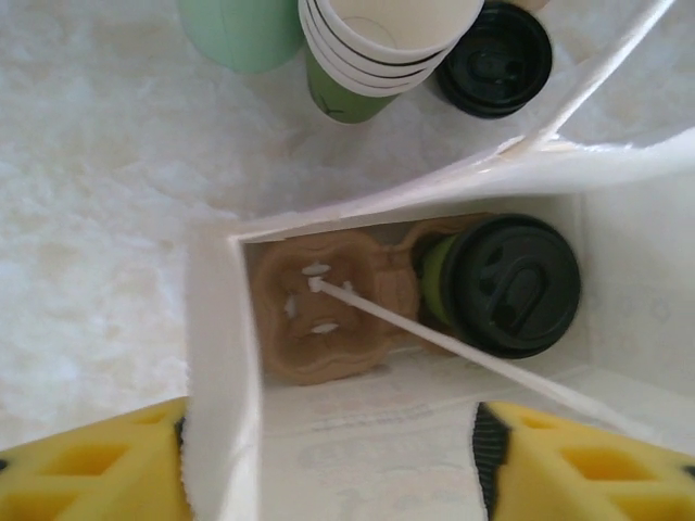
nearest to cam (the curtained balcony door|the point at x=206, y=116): Not found
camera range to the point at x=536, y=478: 2.7 inches
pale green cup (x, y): x=239, y=33
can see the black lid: Yes
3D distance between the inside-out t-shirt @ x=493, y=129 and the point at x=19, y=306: Not visible
